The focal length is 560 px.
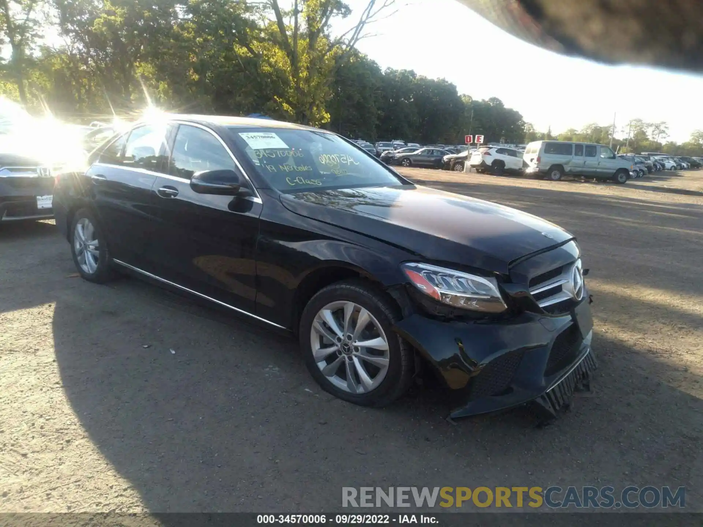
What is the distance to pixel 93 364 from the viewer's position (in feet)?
12.0

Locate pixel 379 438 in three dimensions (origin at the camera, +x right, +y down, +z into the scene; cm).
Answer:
(15, 90, 289)

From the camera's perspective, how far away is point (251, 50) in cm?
2155

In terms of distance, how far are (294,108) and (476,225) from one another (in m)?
16.1

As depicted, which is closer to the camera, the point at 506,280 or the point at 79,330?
the point at 506,280

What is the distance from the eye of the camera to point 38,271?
5.64 meters

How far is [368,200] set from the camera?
12.0 ft

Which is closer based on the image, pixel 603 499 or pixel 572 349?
pixel 603 499

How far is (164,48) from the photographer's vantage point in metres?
28.7

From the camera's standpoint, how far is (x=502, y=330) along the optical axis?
9.13 ft

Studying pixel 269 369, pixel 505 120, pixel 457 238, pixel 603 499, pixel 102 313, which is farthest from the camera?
pixel 102 313

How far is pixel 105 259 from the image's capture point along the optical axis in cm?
500

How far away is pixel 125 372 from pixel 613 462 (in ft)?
9.31

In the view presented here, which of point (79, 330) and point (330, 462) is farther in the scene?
point (79, 330)

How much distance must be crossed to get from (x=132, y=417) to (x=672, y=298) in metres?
4.89

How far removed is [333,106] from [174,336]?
44.2 metres

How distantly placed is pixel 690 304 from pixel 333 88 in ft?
139

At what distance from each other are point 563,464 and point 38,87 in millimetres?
57760

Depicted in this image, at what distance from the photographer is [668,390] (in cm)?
349

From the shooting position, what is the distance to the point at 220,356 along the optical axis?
380 cm

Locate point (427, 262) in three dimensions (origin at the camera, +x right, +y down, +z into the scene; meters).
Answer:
(0.40, 0.00, 2.91)

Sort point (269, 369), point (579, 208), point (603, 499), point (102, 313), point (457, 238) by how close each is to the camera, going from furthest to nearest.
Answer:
point (579, 208) → point (102, 313) → point (269, 369) → point (457, 238) → point (603, 499)

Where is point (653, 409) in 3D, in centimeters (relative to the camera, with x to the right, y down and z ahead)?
(174, 84, 325)
